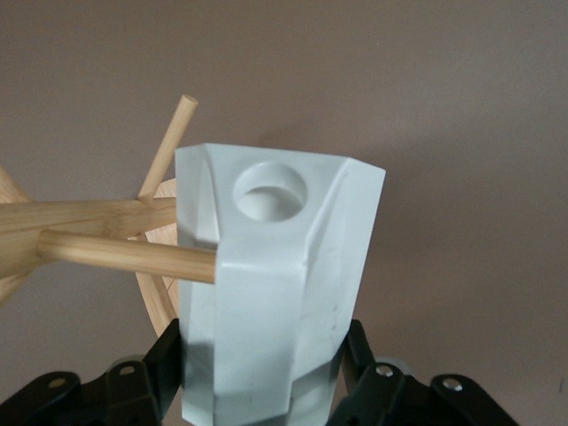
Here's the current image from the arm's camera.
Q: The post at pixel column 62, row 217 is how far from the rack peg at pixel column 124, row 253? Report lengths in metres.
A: 0.044 m
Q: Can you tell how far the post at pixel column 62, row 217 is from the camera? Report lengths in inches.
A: 5.1 in
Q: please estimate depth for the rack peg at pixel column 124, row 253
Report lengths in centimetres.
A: 10.5 cm
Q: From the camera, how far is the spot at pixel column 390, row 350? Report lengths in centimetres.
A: 39.7 cm
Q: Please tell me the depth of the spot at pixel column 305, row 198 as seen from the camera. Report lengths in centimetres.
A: 10.5 cm
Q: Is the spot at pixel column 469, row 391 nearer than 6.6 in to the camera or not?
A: yes
